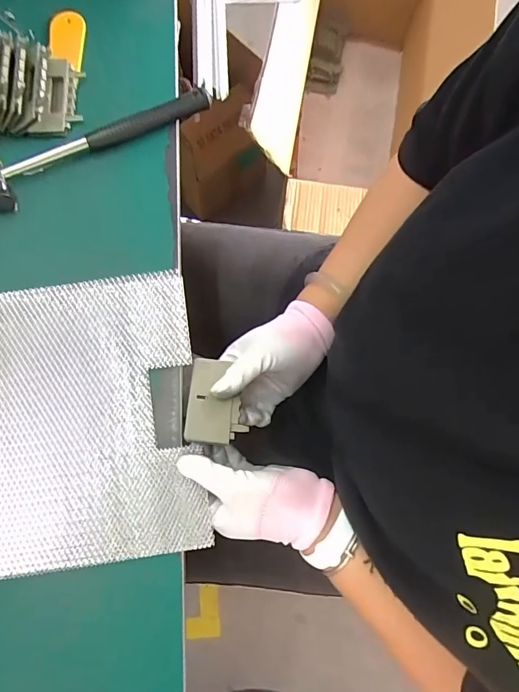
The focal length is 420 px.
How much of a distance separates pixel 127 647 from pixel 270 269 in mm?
456

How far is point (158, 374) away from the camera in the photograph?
384mm

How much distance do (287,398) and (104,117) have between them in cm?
58.6

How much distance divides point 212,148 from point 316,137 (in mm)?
283

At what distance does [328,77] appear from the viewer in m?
1.19

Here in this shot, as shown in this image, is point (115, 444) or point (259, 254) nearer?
point (115, 444)

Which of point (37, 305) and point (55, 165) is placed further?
point (55, 165)

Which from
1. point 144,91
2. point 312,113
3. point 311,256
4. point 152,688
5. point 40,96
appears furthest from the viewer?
point 312,113

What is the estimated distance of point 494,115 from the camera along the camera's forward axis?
0.28 meters

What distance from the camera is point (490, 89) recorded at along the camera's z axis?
0.28 metres

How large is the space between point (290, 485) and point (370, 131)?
3.675 feet

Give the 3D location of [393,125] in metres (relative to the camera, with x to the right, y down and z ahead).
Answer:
(0.340, -0.567, 1.203)

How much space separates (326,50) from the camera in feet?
3.85

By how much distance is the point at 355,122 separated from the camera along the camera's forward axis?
3.918 feet

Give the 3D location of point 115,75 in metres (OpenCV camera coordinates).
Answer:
(-0.220, -0.403, 0.664)

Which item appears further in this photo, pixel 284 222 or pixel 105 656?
pixel 284 222

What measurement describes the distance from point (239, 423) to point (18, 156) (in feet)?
1.22

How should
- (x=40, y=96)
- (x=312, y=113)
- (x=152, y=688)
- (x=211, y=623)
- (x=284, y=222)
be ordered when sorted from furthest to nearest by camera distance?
(x=312, y=113) > (x=211, y=623) > (x=284, y=222) > (x=40, y=96) > (x=152, y=688)

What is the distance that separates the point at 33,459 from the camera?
349 millimetres

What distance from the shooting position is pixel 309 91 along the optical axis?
117.5 cm

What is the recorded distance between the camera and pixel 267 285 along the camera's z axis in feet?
1.89

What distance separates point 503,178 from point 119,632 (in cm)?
45.6

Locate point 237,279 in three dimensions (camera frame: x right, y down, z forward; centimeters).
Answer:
(-3.3, -8.8, 59.5)
